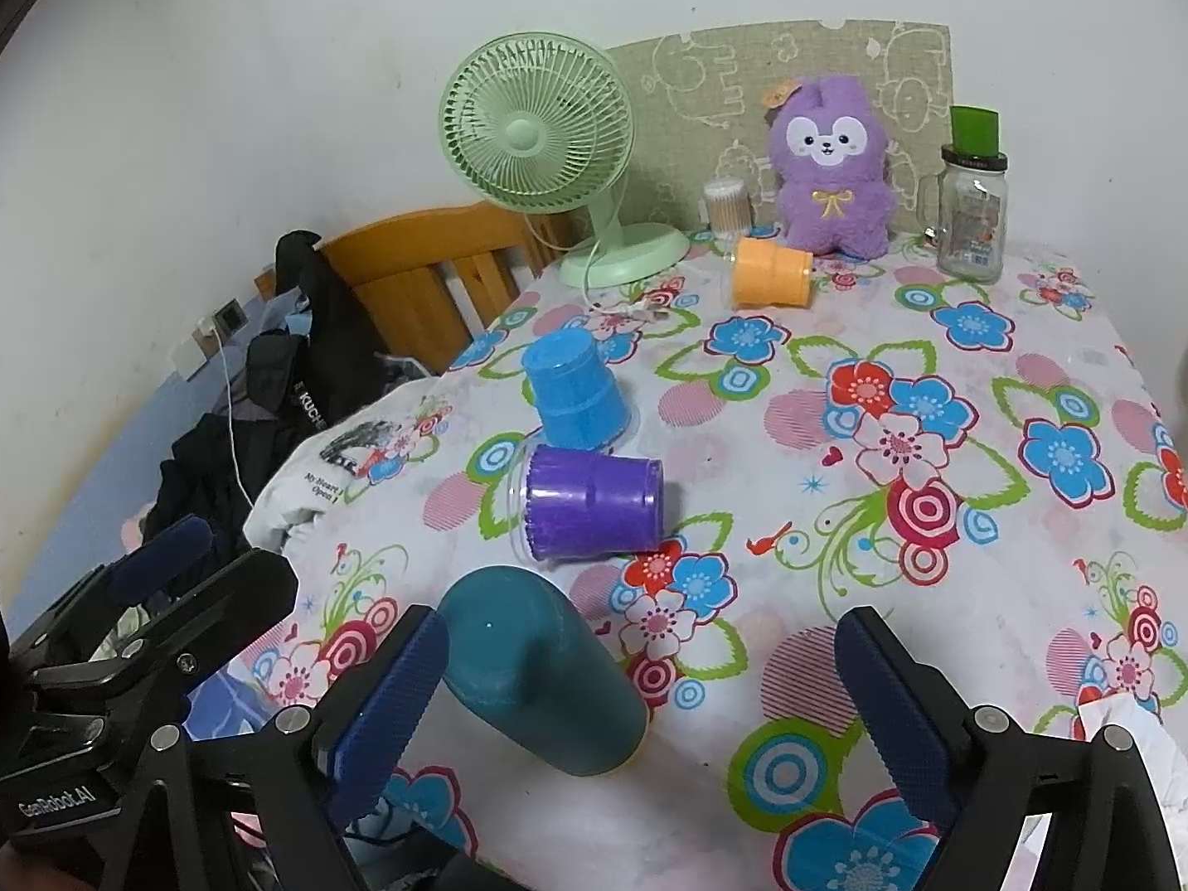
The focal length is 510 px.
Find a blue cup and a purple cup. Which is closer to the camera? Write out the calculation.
Blue cup: pixel (577, 395), depth ~ 34.7 cm
Purple cup: pixel (591, 504), depth ~ 27.3 cm
Compare the depths: 27.3 < 34.7
Answer: purple cup
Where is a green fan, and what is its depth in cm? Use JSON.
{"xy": [535, 111], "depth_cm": 40.6}
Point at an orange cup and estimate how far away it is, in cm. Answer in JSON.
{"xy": [770, 272], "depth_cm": 43.2}
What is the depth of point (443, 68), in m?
0.563
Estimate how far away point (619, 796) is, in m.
0.208
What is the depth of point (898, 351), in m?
0.383
